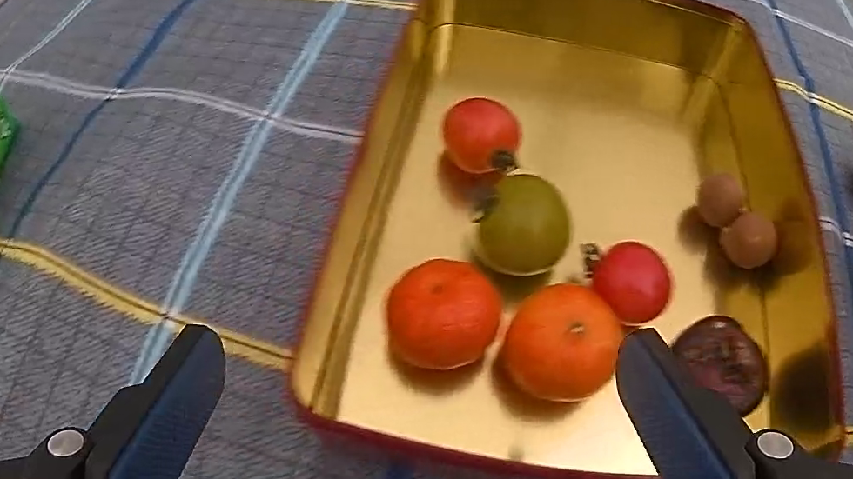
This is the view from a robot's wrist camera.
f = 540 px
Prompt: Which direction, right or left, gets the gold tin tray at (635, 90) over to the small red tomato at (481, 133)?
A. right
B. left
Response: B

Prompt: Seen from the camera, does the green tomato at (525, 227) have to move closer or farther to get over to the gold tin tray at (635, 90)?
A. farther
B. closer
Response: A

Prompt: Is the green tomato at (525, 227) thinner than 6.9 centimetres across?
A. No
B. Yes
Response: B

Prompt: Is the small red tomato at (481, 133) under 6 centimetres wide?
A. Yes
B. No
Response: A

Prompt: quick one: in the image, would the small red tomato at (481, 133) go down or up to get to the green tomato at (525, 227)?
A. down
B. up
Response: A

